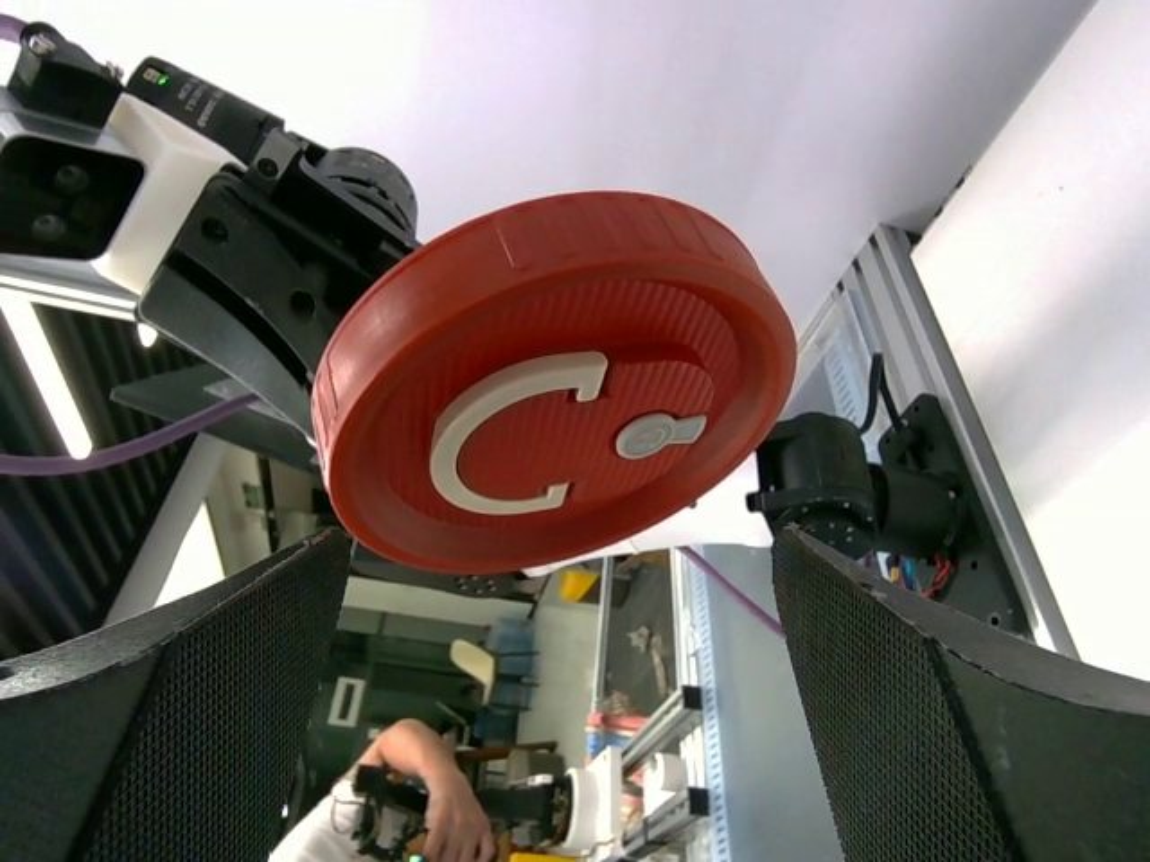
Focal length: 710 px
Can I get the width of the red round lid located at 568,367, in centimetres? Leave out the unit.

10.2

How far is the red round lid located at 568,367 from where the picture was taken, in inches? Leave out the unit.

5.9

